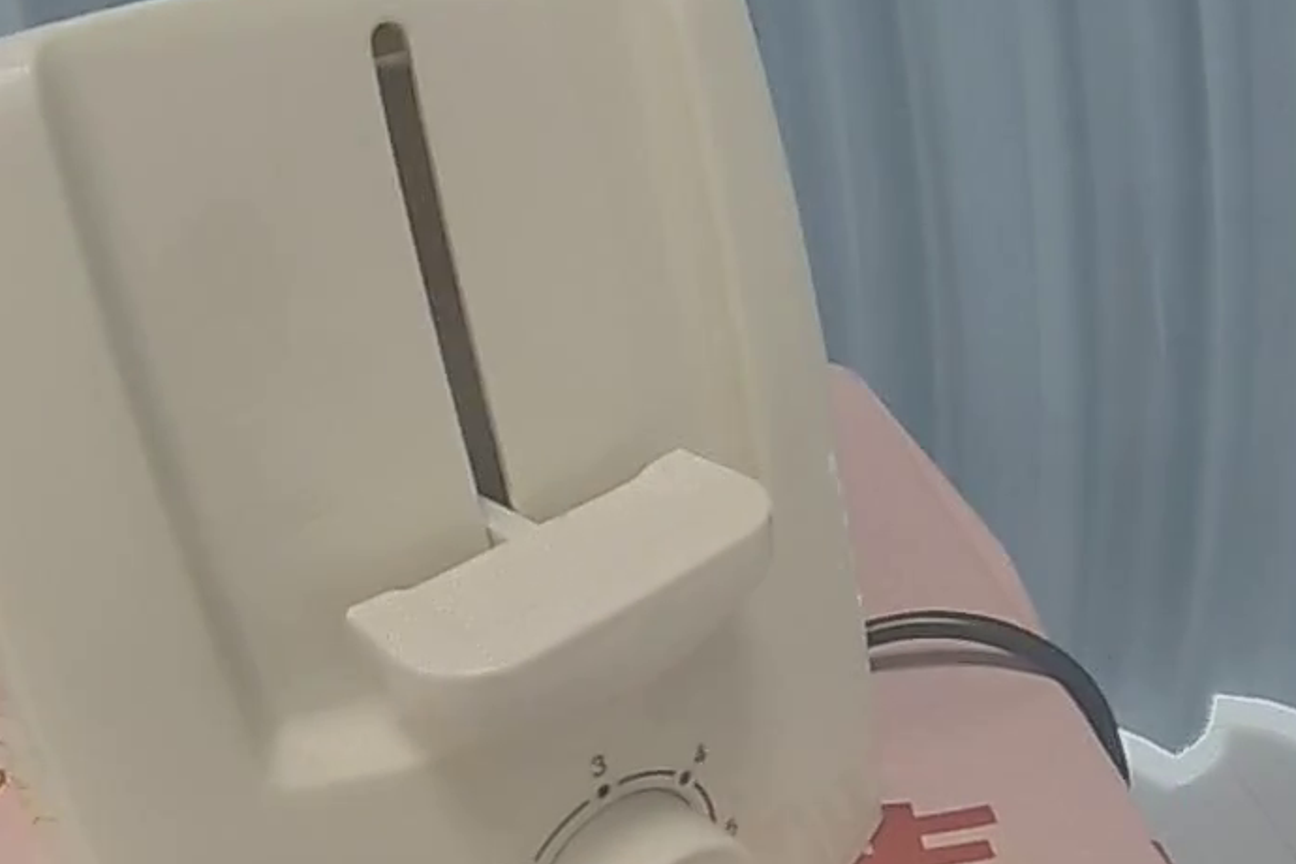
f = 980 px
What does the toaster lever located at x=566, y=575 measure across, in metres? Edge to edge, the toaster lever located at x=566, y=575 spans 0.022m.
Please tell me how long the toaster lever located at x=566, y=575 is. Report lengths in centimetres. The overall length of the toaster lever located at x=566, y=575 works out to 4.8cm.
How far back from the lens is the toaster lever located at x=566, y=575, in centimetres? From the lens, the toaster lever located at x=566, y=575 is about 10.6cm away.
